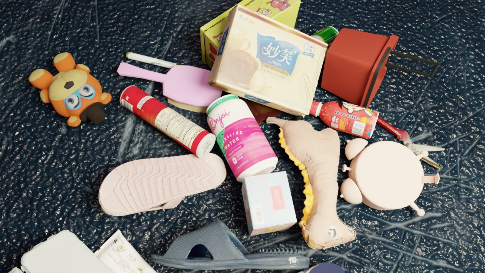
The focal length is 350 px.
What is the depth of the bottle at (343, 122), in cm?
72.8
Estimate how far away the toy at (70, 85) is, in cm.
71.5
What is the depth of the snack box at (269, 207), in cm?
63.5
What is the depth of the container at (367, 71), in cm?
71.8
